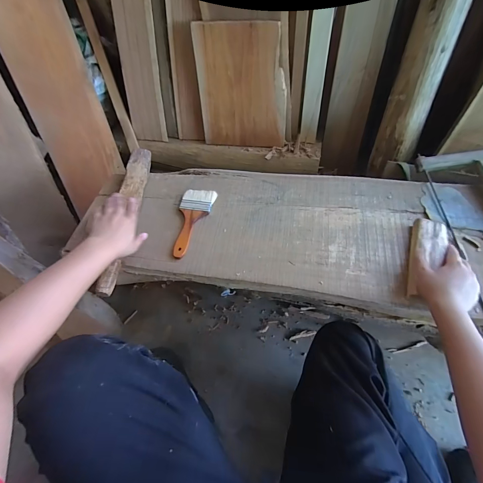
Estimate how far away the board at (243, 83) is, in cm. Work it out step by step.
Edge pixels: (238, 21), (238, 146)
Physical span ≈ 36.4 cm
Span in pixels = 146 − 21 = 125 px
Focal length ≈ 280 px
Distance = focal length × physical span / span in pixels = 280 × 36.4 / 125 = 81.5 cm
